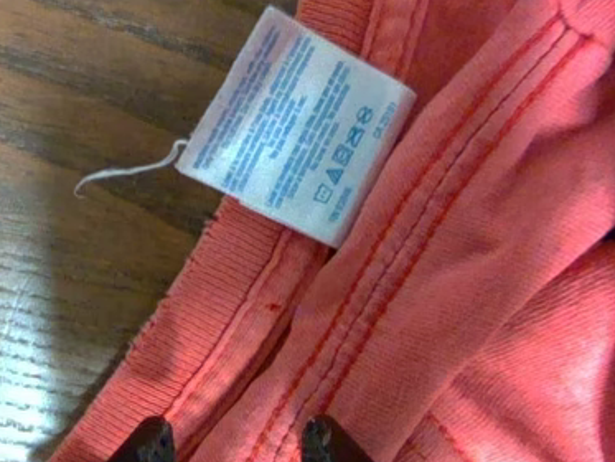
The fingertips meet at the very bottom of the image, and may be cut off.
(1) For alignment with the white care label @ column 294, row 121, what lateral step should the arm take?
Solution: Close to 1.1 cm right.
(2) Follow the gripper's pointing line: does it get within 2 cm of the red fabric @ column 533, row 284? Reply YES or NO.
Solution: NO.
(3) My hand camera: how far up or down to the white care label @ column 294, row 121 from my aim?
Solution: The white care label @ column 294, row 121 is 5.0 cm up.
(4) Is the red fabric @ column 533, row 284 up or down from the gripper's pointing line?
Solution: The gripper should go up.
